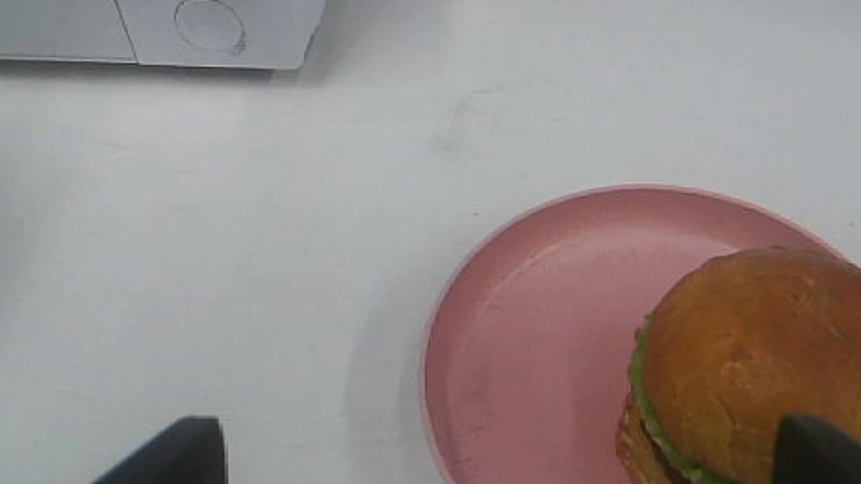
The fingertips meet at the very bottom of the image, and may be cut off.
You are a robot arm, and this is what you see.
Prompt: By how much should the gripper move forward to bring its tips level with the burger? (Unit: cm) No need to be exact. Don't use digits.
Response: Sixteen centimetres.

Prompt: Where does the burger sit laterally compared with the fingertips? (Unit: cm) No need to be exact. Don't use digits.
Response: Nine centimetres to the right.

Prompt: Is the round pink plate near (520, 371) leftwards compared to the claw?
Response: No.

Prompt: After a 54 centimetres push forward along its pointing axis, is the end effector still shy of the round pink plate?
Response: No.

